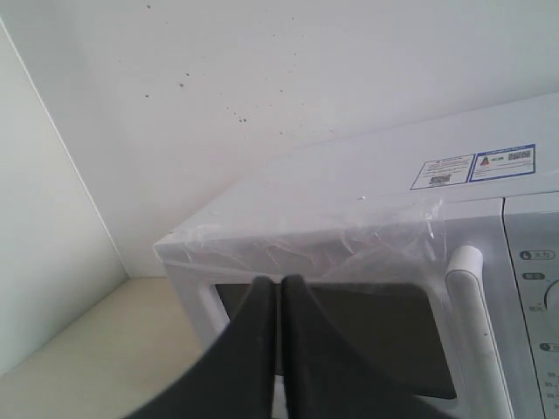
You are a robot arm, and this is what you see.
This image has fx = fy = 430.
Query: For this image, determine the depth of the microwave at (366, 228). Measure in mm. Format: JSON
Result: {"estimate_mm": 328}
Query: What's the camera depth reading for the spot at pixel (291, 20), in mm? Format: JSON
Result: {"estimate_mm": 607}
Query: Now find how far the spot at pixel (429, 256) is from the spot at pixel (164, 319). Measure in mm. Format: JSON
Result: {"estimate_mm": 683}
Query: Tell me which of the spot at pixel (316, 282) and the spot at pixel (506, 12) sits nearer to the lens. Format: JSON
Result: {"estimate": "spot at pixel (316, 282)"}
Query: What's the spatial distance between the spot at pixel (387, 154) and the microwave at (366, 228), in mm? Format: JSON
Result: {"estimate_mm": 174}
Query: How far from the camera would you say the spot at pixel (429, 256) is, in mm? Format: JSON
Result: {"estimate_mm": 306}
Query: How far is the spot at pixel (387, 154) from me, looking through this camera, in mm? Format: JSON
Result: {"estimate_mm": 478}
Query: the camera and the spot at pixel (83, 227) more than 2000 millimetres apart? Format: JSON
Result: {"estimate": false}
